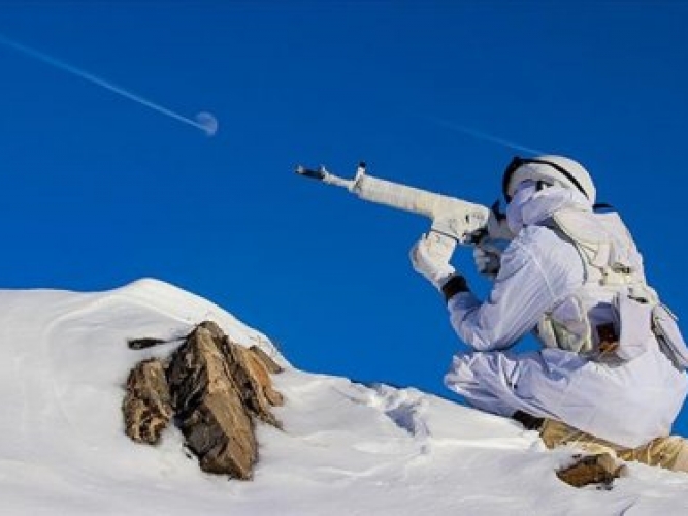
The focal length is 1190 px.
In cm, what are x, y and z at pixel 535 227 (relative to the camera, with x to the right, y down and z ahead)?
(166, -26, 1030)

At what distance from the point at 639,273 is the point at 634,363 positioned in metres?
1.01

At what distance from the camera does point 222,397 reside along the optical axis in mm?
7992

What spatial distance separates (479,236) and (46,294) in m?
4.24

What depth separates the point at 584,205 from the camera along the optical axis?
10749 mm

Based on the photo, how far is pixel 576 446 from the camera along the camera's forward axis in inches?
373

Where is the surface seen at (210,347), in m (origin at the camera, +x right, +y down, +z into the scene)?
(-0.95, 0.64, 8.54)

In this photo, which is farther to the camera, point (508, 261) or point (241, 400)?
point (508, 261)

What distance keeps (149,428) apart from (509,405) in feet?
11.4

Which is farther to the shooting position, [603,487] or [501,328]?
[501,328]

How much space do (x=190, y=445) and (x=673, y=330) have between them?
4532 mm

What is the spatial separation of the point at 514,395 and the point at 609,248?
1.54m

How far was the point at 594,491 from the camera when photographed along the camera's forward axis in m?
7.45

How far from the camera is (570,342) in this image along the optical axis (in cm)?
998

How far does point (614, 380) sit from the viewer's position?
9640 millimetres

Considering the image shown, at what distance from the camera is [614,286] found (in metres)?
10.1

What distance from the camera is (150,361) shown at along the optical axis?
27.8 feet

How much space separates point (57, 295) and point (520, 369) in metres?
3.91

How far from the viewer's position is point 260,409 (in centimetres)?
842

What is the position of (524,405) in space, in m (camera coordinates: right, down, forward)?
(1.49, 1.22, 9.85)

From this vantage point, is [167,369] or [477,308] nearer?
[167,369]
